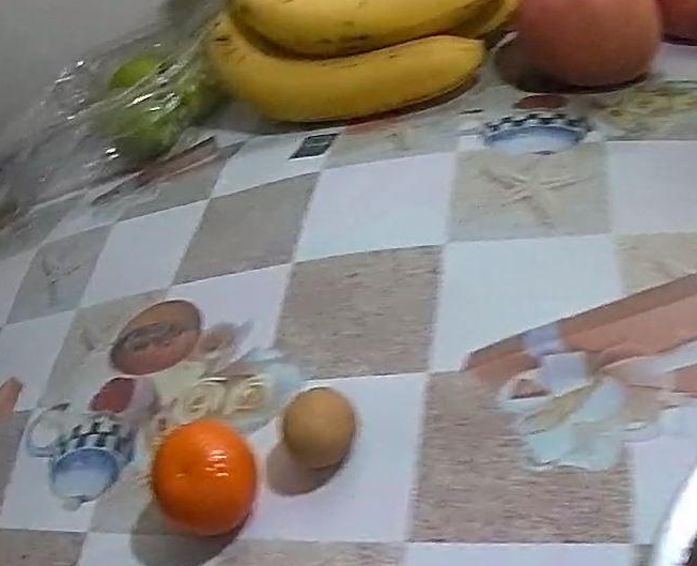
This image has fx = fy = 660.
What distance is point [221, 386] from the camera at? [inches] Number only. 10.0
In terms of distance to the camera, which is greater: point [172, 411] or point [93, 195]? point [93, 195]
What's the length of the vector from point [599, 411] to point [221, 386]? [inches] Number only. 5.6
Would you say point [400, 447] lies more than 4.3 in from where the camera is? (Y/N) Y
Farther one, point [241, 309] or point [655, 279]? point [241, 309]
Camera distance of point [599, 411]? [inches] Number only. 7.4
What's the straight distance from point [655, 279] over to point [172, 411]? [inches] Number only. 7.5
